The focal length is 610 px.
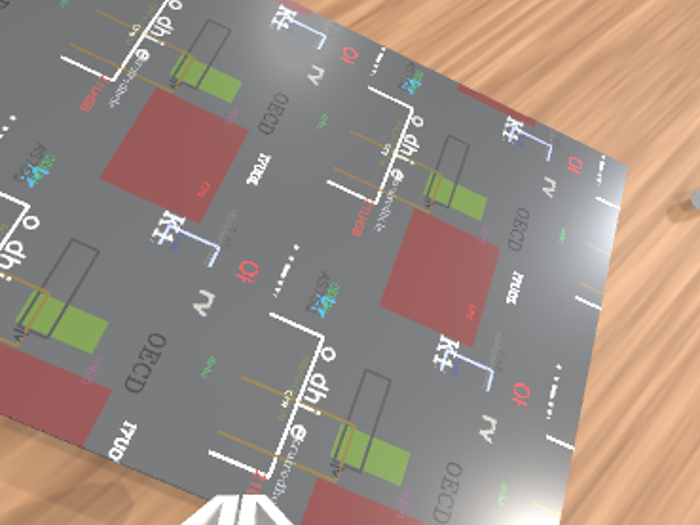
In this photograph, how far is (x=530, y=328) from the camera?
148 millimetres

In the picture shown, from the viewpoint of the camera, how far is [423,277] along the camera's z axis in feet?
0.477

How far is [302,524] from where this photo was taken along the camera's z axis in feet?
0.383

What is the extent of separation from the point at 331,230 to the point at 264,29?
0.192ft

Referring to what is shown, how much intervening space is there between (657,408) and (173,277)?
0.128m

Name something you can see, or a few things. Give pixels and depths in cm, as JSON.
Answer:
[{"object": "book", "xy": [224, 249], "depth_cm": 13.4}]

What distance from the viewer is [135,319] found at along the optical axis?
0.123 m

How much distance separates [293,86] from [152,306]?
68 millimetres

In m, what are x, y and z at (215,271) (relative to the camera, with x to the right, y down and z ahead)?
(-0.030, 0.002, 0.131)

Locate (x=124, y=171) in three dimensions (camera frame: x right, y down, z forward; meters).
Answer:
(-0.051, -0.020, 0.134)

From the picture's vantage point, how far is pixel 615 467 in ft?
0.500

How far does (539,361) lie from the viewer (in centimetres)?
14.6

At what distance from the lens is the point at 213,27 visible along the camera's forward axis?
0.510 ft

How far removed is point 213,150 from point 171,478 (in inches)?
2.91

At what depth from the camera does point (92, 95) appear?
0.455 feet
